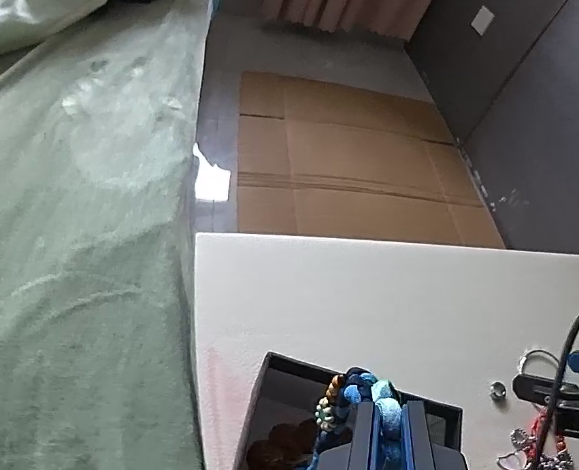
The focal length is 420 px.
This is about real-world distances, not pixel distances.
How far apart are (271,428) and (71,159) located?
0.268 m

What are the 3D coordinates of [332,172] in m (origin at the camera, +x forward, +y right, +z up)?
(1.039, 0.103, 0.157)

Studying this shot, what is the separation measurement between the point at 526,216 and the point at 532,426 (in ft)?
2.741

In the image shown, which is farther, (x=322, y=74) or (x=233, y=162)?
(x=322, y=74)

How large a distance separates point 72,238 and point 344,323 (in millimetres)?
199

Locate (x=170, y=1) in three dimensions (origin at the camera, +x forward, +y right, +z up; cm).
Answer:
(53.2, -19.1, 34.3)

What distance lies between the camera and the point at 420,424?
9.6 centimetres

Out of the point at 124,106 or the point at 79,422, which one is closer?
the point at 79,422

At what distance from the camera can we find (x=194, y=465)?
20.3cm

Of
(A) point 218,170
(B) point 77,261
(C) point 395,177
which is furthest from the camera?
(C) point 395,177

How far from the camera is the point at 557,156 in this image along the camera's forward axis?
0.843 meters

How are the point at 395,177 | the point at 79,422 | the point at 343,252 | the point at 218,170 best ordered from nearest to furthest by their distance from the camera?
1. the point at 79,422
2. the point at 343,252
3. the point at 218,170
4. the point at 395,177

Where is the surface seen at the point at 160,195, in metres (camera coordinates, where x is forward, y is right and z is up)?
(0.316, -0.101, 0.033)

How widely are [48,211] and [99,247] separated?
0.058 m

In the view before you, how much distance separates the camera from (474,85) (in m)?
1.175

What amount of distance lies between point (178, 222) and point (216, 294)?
0.076m

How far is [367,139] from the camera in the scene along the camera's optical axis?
1.159 metres

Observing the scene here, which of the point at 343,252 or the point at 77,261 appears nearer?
the point at 77,261

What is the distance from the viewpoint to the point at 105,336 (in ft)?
0.762

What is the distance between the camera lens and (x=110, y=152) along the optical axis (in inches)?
12.96

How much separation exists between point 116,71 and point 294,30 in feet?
4.236

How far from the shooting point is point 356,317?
0.274m

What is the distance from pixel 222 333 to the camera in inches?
9.76
